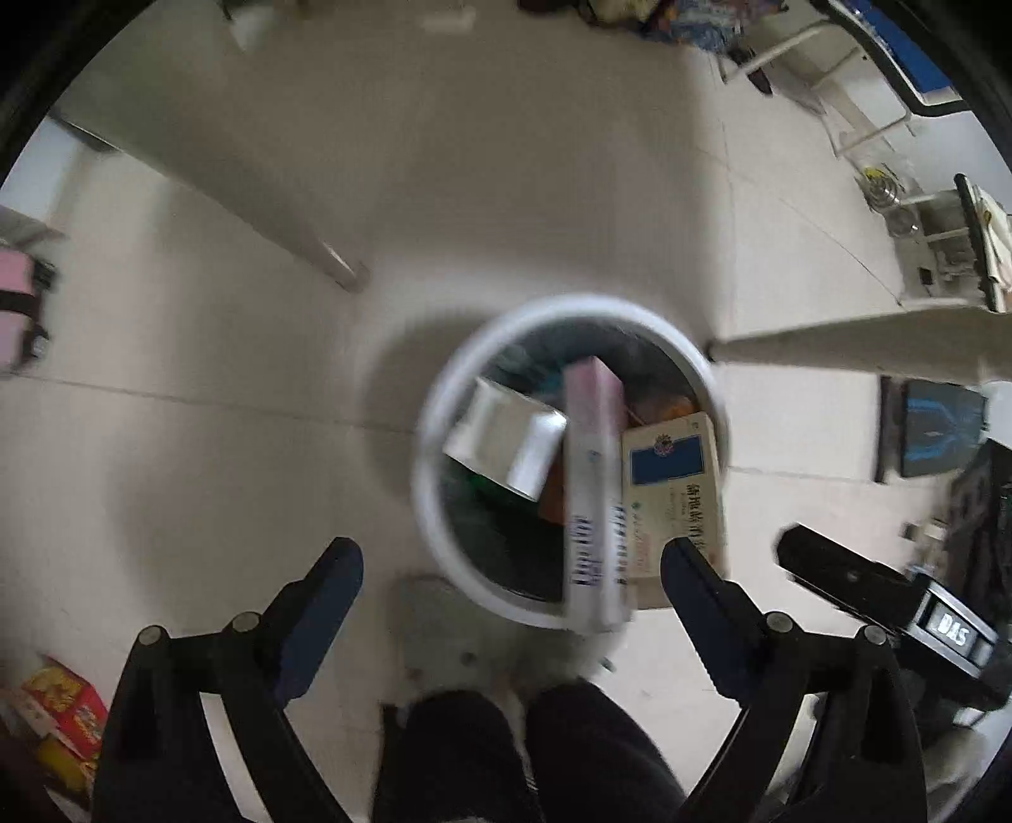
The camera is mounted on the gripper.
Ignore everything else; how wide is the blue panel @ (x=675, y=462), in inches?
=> 1.2
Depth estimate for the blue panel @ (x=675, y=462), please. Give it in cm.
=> 25.8
